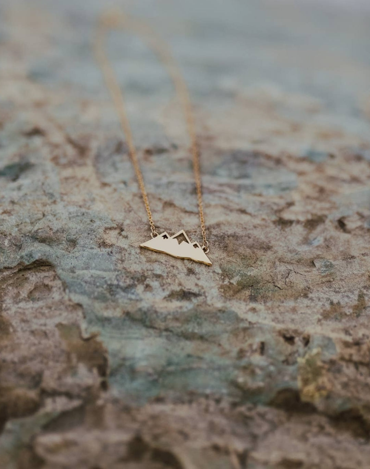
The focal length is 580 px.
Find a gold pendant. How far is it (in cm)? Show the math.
Pixel: (177, 246)
Opposite edges: (143, 243), (211, 263)
Span in pixels = √((211 − 143)² + (263 − 243)²) = 71 px
True span ≈ 2.2 cm
Depth = focal length × true span ÷ span in pixels = 580 × 2.2 ÷ 71 = 18.0 cm
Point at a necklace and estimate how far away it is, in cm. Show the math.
Pixel: (180, 87)
Opposite edges: (120, 14), (188, 258)
Span in pixels = √((188 − 120)² + (258 − 14)²) = 253 px
True span ≈ 10.7 cm
Depth = focal length × true span ÷ span in pixels = 580 × 10.7 ÷ 253 = 24.5 cm
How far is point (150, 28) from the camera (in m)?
0.310
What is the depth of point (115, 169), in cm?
20.8
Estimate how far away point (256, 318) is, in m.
0.168
